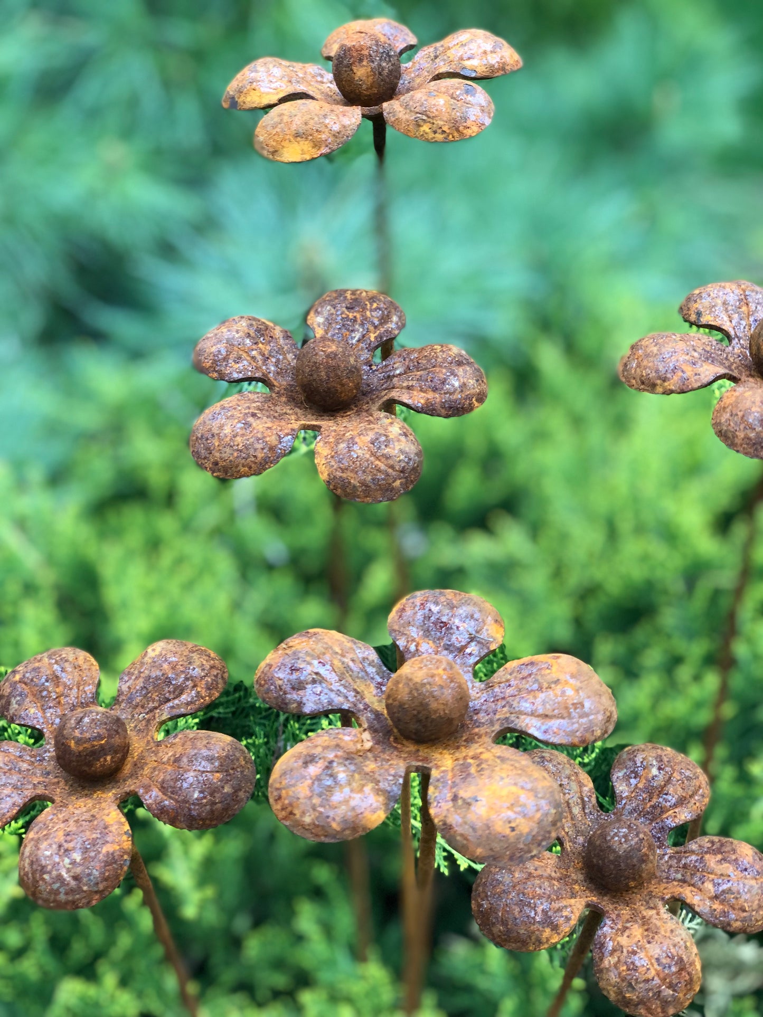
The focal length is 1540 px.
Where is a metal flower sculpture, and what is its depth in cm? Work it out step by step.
Pixel: (430, 727)
Edge pixels: (258, 694), (606, 733)
Span in pixels = √((606 − 258)² + (733 − 694)²) = 350 px
Actual span ≈ 10.3 cm
Distance from the camera = focal length × actual span / span in pixels = 1540 × 10.3 / 350 = 45.3 cm
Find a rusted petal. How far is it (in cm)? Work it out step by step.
Pixel: (547, 701)
Edge pixels: (477, 694), (617, 709)
Span in pixels = √((617 − 477)² + (709 − 694)²) = 141 px
Actual span ≈ 4.2 cm
Distance from the camera = focal length × actual span / span in pixels = 1540 × 4.2 / 141 = 45.9 cm
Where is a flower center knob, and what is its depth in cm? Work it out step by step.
Pixel: (426, 699)
Edge pixels: (407, 738), (448, 658)
Span in pixels = √((448 − 407)² + (738 − 658)²) = 90 px
Actual span ≈ 2.6 cm
Distance from the camera = focal length × actual span / span in pixels = 1540 × 2.6 / 90 = 44.5 cm
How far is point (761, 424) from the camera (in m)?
0.473
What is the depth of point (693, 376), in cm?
49.8
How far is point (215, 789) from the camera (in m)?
0.462
